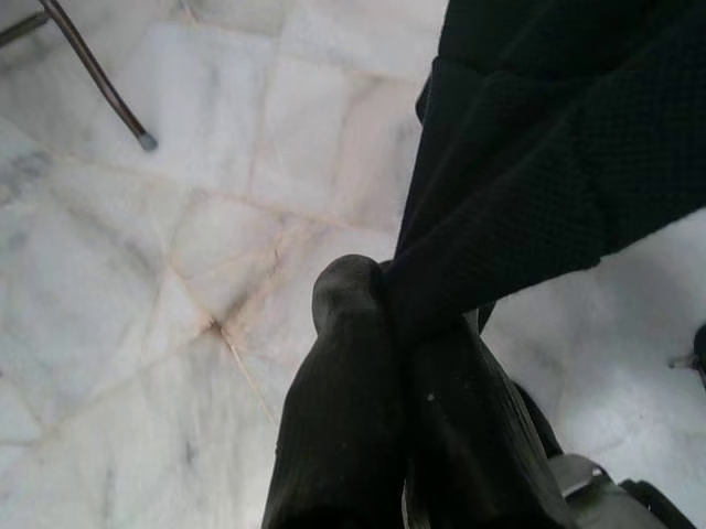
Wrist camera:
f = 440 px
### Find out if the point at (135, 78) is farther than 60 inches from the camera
No.

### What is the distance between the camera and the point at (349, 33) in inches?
28.6

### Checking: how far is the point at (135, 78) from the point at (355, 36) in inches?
16.4

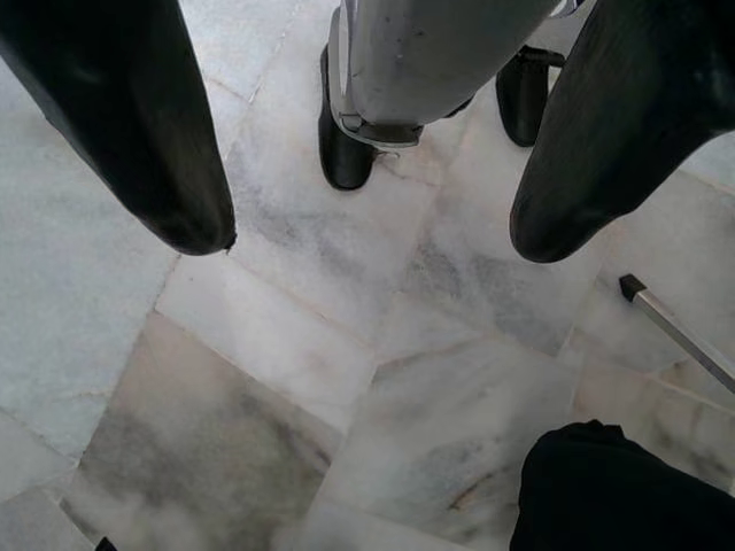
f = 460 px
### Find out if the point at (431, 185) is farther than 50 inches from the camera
No.

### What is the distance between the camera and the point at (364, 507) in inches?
25.9

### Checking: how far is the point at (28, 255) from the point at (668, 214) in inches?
35.5

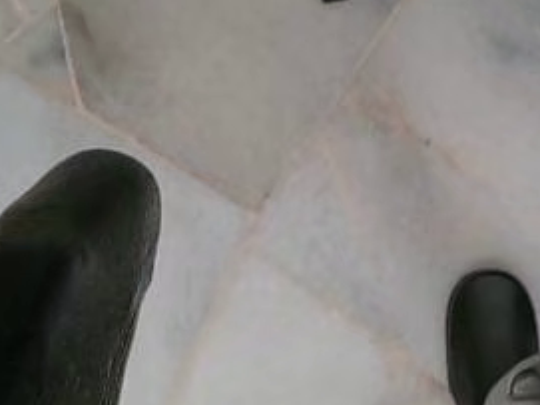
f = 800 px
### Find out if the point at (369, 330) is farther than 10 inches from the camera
Yes.

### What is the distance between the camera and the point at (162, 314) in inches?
25.3

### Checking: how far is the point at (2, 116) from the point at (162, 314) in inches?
8.0

